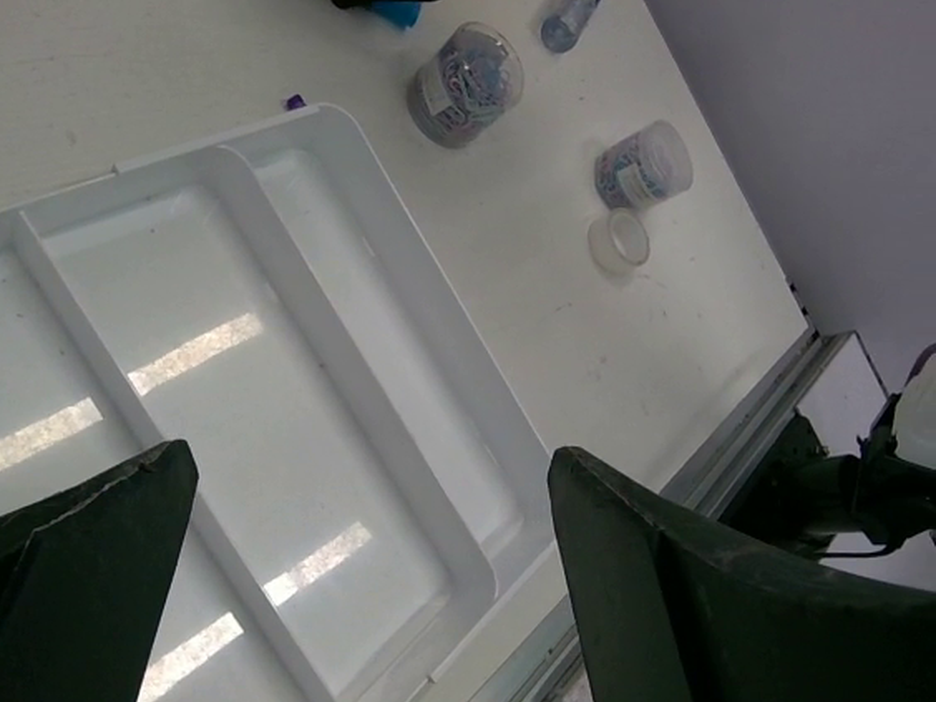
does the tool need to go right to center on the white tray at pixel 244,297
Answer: No
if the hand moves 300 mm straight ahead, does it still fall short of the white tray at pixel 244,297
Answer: No
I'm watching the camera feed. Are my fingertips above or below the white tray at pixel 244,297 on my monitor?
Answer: Below
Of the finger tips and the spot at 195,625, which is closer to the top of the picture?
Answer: The finger tips
